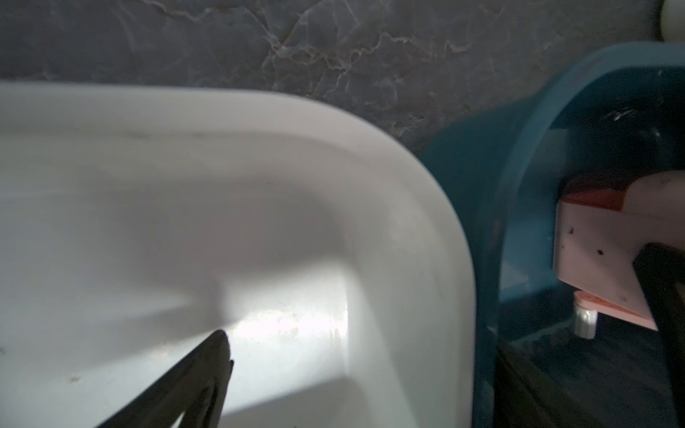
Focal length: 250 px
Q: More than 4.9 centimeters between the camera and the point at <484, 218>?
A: yes
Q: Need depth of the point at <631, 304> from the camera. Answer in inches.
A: about 5.1 inches
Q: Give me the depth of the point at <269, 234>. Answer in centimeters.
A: about 10.6 centimeters
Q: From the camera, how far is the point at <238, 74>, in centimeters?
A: about 9.4 centimeters
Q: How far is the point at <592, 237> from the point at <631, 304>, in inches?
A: about 1.4 inches
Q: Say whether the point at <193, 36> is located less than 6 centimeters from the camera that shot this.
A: no
